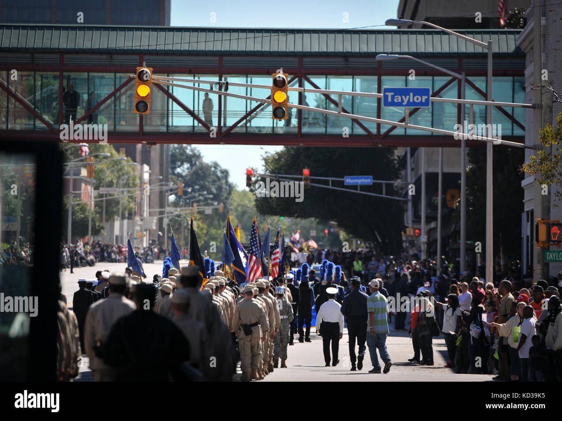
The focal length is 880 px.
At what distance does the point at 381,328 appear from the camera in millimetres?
16690

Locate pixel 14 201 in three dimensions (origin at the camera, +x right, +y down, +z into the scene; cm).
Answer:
(-219, -8, 719)

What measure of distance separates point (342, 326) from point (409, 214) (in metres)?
42.6

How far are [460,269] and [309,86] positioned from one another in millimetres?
10487

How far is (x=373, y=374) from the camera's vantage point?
1641 centimetres

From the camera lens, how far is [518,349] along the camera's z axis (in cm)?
1366

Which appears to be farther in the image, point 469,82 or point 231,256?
point 469,82

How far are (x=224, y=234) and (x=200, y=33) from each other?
47.6 feet

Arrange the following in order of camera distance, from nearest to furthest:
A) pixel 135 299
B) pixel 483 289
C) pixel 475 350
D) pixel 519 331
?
pixel 135 299
pixel 519 331
pixel 475 350
pixel 483 289

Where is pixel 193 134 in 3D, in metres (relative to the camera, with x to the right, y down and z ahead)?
(-3.36, -2.93, 33.59)

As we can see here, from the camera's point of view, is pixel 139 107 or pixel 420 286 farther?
pixel 420 286

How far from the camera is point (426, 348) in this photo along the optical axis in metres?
18.3

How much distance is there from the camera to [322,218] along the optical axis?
194 feet

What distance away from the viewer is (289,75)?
3350 centimetres

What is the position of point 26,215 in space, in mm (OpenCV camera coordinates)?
(-2071, 43, 7126)

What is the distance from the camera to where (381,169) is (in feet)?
186

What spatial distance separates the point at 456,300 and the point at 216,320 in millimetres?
9121

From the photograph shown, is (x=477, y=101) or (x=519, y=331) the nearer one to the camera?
(x=519, y=331)

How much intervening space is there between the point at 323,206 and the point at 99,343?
48302 mm

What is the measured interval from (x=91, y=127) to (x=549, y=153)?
19428 mm

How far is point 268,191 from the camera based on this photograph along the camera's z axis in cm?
6078

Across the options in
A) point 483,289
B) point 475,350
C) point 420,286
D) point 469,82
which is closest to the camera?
point 475,350

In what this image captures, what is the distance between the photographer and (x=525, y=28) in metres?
30.7
